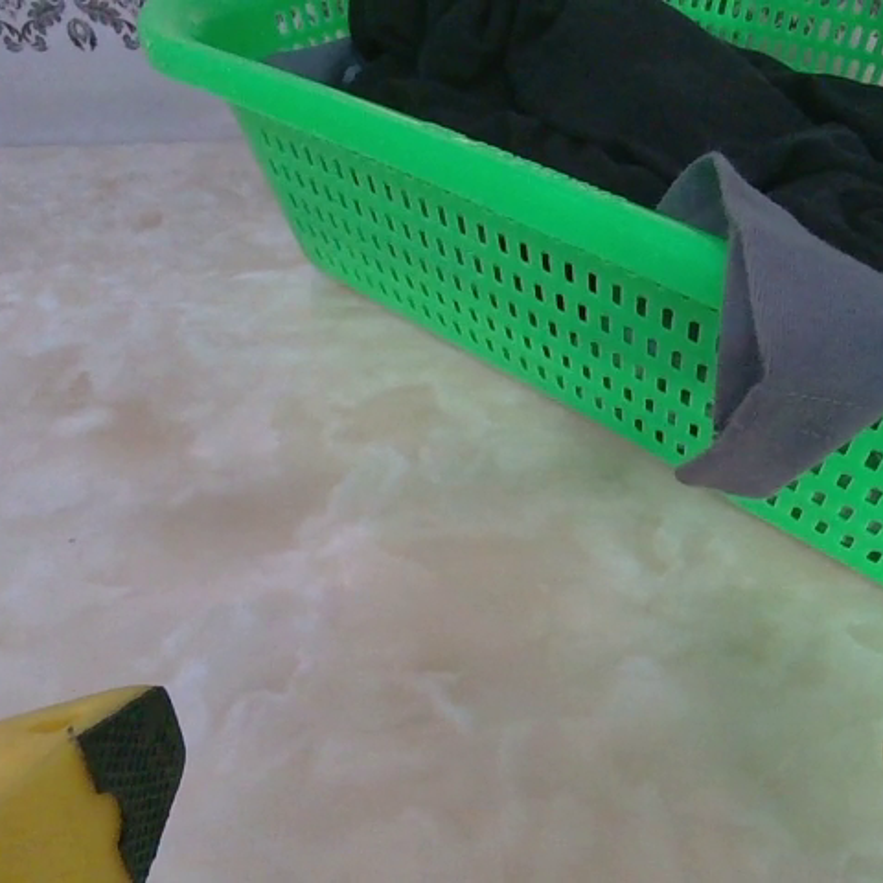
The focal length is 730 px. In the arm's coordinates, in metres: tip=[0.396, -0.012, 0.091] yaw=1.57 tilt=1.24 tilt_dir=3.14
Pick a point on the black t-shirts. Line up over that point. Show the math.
Black t-shirts: pixel (716, 111)
Going straight down, the gripper lands: below the picture
Error right in the picture ≈ 0.063 m
Error up in the picture ≈ 0.209 m
Picture right, in the arm's axes = (cos(yaw), sin(yaw)) = (cos(1.57), sin(1.57)) = (0.001, 1.000)
Picture up, in the arm's axes = (-sin(yaw), cos(yaw)) = (-1.000, 0.001)
Move = error right × picture right + error up × picture up = 0.063 × (0.001, 1.000) + 0.209 × (-1.000, 0.001) = (-0.209, 0.063) m
Target = tip + move = (0.396, -0.012) + (-0.209, 0.063) = (0.187, 0.051) m
Distance to move = √((-0.209)² + 0.063²) = 0.218 m
Already lined up (within 0.02 m)? 0.218 ≥ 0.02, so no
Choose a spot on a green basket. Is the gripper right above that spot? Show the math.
Green basket: pixel (495, 276)
Going straight down, the gripper lands: below the picture
Error right in the picture ≈ -0.010 m
Error up in the picture ≈ 0.142 m
Picture right, in the arm's axes = (cos(yaw), sin(yaw)) = (cos(1.57), sin(1.57)) = (0.001, 1.000)
Picture up, in the arm's axes = (-sin(yaw), cos(yaw)) = (-1.000, 0.001)
Move = error right × picture right + error up × picture up = -0.010 × (0.001, 1.000) + 0.142 × (-1.000, 0.001) = (-0.142, -0.010) m
Target = tip + move = (0.396, -0.012) + (-0.142, -0.010) = (0.254, -0.022) m
Distance to move = √((-0.142)² + (-0.010)²) = 0.142 m
Lined up (within 0.02 m)? 0.142 ≥ 0.02, so no
